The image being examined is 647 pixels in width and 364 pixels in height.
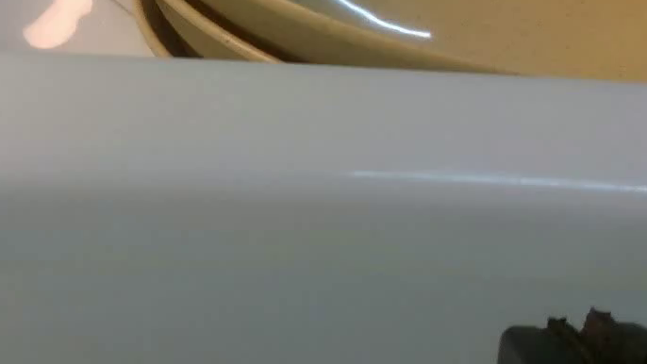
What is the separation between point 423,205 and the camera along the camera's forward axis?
0.463 ft

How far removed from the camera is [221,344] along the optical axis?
0.562 feet

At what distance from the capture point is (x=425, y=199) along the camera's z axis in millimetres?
140

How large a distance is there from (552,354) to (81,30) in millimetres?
227

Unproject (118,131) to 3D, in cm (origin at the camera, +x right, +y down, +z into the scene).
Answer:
(-3.3, -0.8, 13.6)

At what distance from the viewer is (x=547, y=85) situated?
0.164 m

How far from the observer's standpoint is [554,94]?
6.25 inches

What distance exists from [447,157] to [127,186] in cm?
5.2

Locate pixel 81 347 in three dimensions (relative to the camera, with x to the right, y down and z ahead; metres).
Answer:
(-0.049, 0.033, 0.169)

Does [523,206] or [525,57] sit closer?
[523,206]

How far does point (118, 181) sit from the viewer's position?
0.132 meters

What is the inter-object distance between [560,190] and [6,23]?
8.85 inches

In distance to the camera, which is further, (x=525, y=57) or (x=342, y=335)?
(x=525, y=57)

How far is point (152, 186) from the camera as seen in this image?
0.133 m

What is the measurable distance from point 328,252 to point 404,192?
0.020 metres

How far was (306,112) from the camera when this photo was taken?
146 mm

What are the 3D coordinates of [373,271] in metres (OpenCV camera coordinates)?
(0.009, 0.016, 0.154)

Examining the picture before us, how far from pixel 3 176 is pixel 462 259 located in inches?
3.14

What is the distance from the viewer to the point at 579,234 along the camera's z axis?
14.9cm
